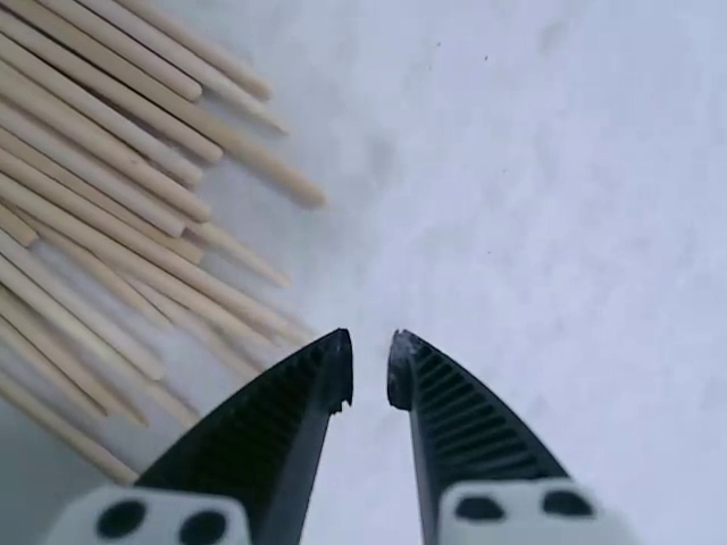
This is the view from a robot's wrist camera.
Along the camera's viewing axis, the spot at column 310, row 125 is 14.2 cm out.
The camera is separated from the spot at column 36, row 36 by 12.8 cm.
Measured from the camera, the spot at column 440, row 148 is 14.7 cm away.
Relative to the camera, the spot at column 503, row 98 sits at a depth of 14.7 cm.
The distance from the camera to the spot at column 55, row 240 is 13.7 cm.
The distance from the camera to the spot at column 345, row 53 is 14.1 cm.
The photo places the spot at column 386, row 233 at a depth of 14.9 cm.
